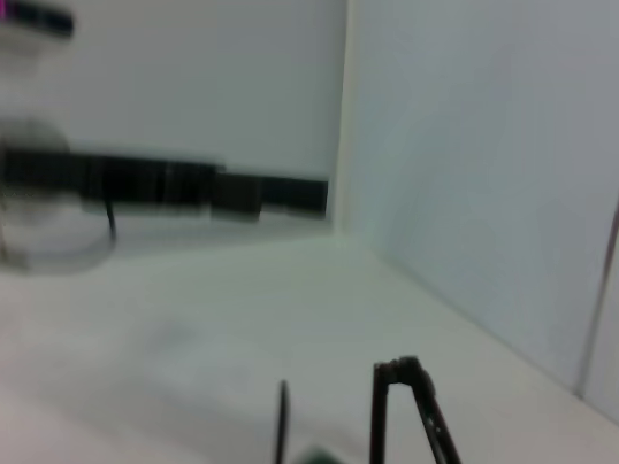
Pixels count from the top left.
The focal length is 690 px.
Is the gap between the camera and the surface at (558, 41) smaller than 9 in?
Nope.
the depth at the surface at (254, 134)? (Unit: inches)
29.4
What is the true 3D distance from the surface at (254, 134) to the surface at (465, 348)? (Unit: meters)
0.335
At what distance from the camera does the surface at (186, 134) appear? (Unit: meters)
0.715
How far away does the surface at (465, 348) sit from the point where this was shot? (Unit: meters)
0.541
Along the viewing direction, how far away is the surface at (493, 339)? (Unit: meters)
0.558
